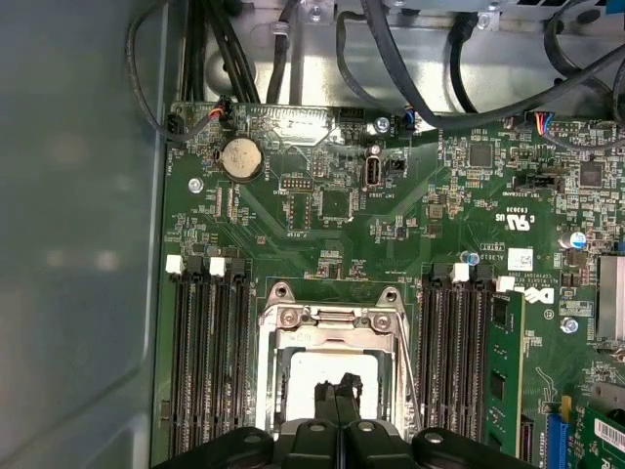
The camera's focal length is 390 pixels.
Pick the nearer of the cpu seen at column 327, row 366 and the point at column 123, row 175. The point at column 123, row 175
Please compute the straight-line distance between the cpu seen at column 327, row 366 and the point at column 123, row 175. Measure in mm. 129 mm
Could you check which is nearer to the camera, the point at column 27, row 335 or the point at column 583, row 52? The point at column 27, row 335
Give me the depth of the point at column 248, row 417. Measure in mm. 197 mm
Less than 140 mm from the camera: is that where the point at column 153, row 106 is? No
